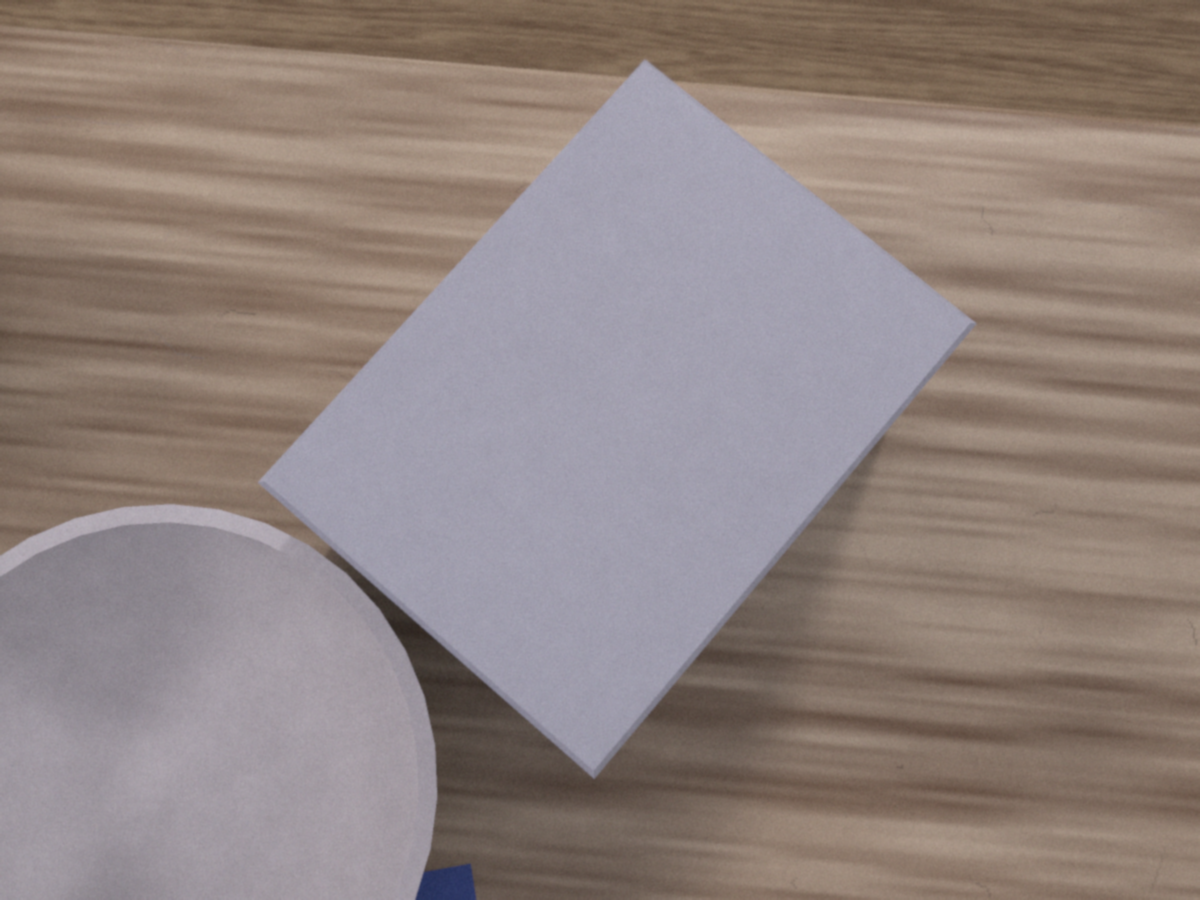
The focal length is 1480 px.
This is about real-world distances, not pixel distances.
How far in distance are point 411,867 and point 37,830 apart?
73mm

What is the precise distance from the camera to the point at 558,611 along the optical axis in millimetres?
209

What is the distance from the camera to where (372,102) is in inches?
11.52

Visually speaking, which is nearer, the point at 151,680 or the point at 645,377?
the point at 645,377

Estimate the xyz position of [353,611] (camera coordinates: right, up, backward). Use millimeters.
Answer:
(-41, -27, -245)

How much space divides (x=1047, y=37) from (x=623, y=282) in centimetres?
111.0

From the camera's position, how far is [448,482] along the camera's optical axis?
0.697 feet

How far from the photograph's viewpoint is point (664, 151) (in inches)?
8.74

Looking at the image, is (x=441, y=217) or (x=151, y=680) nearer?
(x=151, y=680)

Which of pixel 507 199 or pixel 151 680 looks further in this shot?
pixel 507 199

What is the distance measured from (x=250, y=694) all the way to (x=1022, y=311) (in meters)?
0.161

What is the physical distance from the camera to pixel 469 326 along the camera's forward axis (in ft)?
0.712

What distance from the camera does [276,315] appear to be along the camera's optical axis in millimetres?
284

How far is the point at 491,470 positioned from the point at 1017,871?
0.127m

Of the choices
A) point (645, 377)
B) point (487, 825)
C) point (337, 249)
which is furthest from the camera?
point (337, 249)

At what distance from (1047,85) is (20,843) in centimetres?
112.2

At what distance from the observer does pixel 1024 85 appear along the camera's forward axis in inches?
47.66

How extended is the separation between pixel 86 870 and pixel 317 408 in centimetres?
9.2

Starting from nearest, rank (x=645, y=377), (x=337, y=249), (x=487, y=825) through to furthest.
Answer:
(x=645, y=377) → (x=487, y=825) → (x=337, y=249)

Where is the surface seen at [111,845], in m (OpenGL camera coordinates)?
(-0.086, -0.070, -0.262)

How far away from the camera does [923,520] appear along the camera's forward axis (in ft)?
0.908

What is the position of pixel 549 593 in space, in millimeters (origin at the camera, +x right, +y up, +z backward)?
(-7, -20, -210)

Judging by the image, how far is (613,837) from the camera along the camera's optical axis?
0.266m
